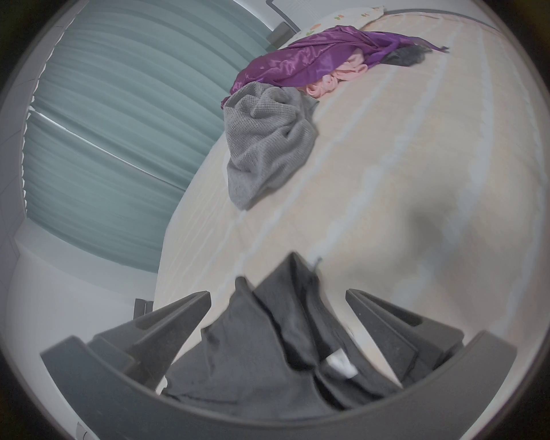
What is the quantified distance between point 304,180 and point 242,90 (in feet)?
0.569

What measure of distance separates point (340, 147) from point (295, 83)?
187 mm

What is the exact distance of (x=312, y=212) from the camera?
15.6 cm

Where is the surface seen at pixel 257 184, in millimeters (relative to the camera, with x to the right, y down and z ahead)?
(-22, -47, 190)

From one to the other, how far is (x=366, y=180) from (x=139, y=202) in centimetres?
190.3

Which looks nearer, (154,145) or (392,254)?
(392,254)

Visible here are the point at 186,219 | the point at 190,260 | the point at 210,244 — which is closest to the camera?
the point at 210,244

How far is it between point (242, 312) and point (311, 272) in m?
0.108

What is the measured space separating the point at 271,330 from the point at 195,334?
0.225 metres

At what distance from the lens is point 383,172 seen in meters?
0.114

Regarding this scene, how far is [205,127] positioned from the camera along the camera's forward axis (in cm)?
109.5

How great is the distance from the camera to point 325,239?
0.135 m

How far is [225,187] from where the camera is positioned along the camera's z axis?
14.98 inches

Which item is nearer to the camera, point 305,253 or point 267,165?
point 305,253

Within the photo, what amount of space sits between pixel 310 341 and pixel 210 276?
0.733 feet

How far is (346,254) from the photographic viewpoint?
0.116m

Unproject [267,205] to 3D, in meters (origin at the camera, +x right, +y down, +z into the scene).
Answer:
(-0.010, -0.021, 0.215)

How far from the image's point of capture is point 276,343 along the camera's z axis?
4.65 inches

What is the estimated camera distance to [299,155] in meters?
0.183

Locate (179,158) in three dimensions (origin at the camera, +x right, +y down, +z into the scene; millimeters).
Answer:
(-875, -564, 1163)

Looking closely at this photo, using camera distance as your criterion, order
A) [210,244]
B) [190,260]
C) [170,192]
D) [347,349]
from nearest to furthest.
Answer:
[347,349]
[210,244]
[190,260]
[170,192]

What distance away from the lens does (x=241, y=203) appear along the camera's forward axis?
0.758ft

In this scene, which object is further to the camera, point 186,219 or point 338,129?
point 186,219
